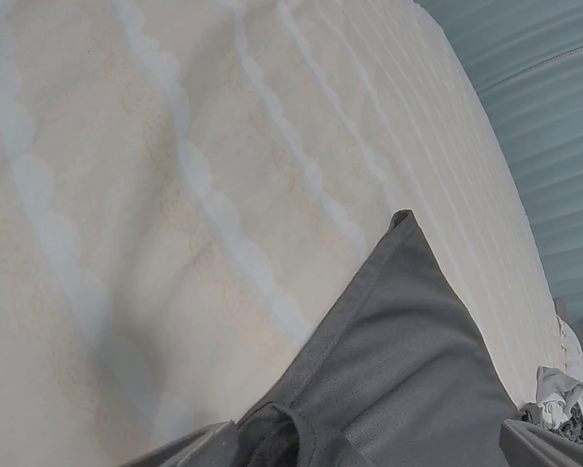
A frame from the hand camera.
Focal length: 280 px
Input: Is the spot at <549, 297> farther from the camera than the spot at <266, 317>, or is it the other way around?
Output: The spot at <549, 297>.
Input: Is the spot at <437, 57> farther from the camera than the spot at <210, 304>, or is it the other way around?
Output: The spot at <437, 57>.
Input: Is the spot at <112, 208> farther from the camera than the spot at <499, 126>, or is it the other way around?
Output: The spot at <499, 126>.
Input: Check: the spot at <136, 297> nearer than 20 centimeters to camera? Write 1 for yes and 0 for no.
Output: 1
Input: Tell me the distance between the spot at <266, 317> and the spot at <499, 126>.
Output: 165.7 centimeters.
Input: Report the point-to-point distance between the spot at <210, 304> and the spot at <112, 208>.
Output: 5.8 centimeters.
